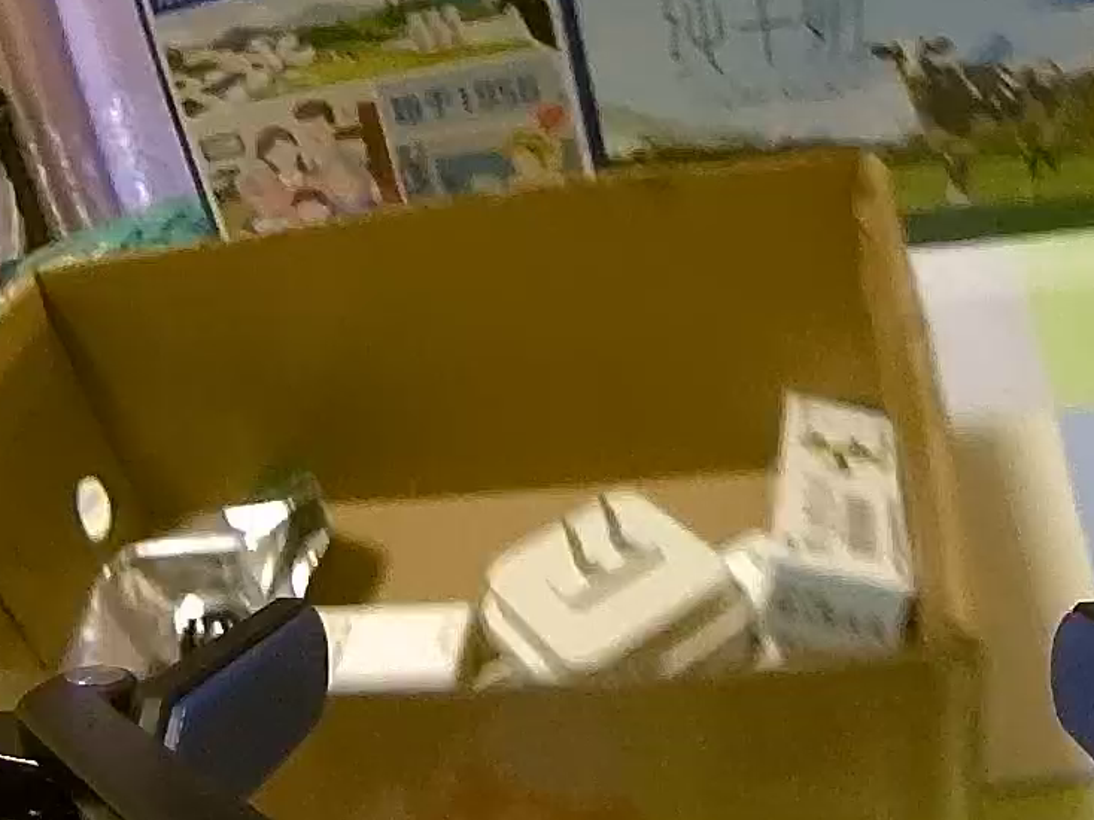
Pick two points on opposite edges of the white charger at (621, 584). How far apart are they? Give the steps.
True size ≈ 7.1 cm
Edge pixels: (488, 589), (735, 580)
Size in pixels = √((735 − 488)² + (589 − 580)²) = 247 px
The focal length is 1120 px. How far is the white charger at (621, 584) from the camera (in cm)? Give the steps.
Distance from the camera = focal length × true size ÷ size in pixels = 1120 × 7.1 ÷ 247 = 32.2 cm
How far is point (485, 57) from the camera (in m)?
0.520
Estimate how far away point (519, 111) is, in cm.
53.5
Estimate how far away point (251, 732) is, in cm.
10.1
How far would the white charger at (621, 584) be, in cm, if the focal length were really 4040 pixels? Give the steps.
Distance from the camera = focal length × true size ÷ size in pixels = 4040 × 7.1 ÷ 247 = 116.1 cm
